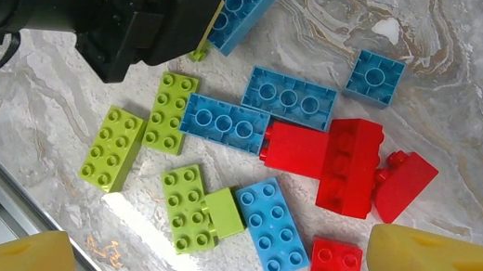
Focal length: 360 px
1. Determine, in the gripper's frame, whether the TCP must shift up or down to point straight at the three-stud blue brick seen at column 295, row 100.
Down.
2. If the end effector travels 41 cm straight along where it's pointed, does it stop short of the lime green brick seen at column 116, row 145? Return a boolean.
False
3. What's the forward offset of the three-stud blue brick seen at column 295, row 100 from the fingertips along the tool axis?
17.2 cm.
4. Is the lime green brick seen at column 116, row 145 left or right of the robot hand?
Left.
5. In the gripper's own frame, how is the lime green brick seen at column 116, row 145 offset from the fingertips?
Left by 7.8 cm, down by 7.6 cm, forward by 17.6 cm.
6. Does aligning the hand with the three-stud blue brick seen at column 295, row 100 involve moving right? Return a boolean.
True
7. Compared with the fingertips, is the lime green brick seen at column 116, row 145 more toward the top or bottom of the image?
Top.
